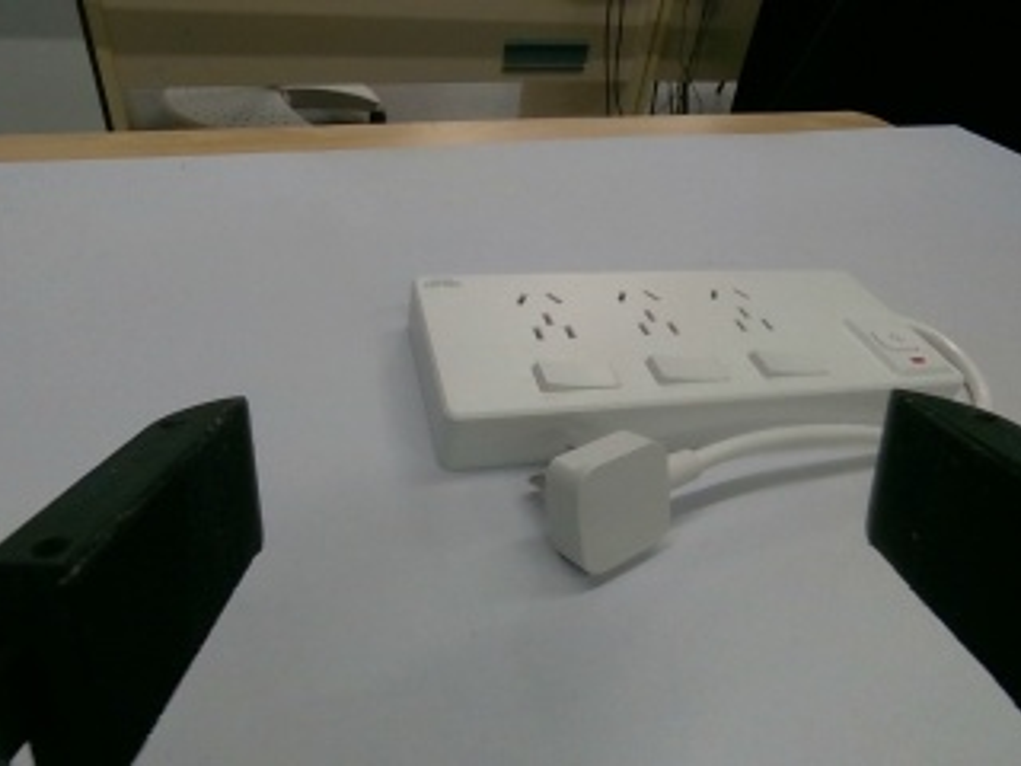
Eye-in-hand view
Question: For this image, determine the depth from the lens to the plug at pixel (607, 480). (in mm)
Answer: About 200 mm from the camera.

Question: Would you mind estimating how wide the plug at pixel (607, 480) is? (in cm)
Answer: Best guess: 3.8 cm.

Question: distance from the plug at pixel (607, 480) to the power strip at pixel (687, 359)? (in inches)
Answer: It's about 3.2 in.

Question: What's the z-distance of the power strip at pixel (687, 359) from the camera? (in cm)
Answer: Maybe 25.9 cm.

